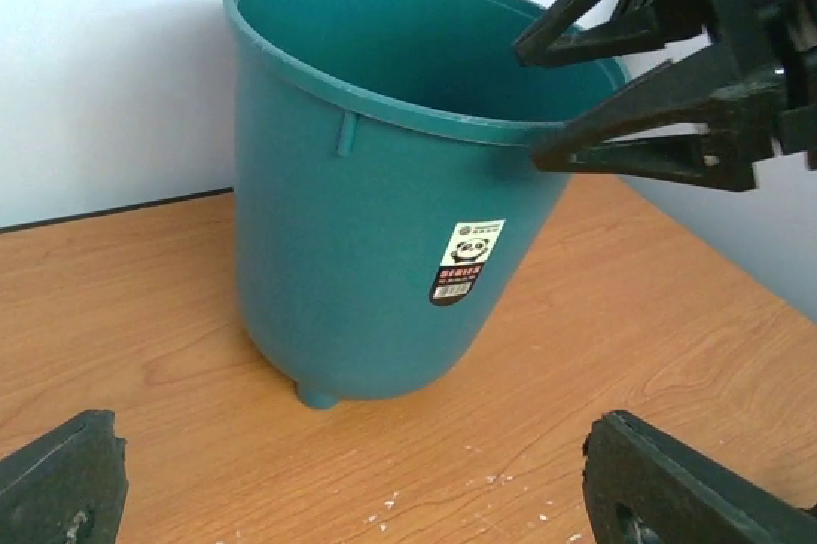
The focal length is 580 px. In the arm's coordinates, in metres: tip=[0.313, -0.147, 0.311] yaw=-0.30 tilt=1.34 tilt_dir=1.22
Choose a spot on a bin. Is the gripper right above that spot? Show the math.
Bin: at (368, 222)
Where the gripper would land: below the image
Error right in the image ≈ 0.026 m
Error up in the image ≈ 0.196 m
Image right, in the arm's axes = (cos(yaw), sin(yaw)) = (cos(-0.30), sin(-0.30)) = (0.955, -0.296)
Image up, in the arm's axes = (-sin(yaw), cos(yaw)) = (0.296, 0.955)
Move = error right × image right + error up × image up = 0.026 × (0.955, -0.296) + 0.196 × (0.296, 0.955) = (0.083, 0.179) m
Target = tip + move = (0.313, -0.147) + (0.083, 0.179) = (0.396, 0.032) m
Distance to move = √(0.083² + 0.179²) = 0.197 m
Lined up (within 0.02 m)? 0.197 ≥ 0.02, so no
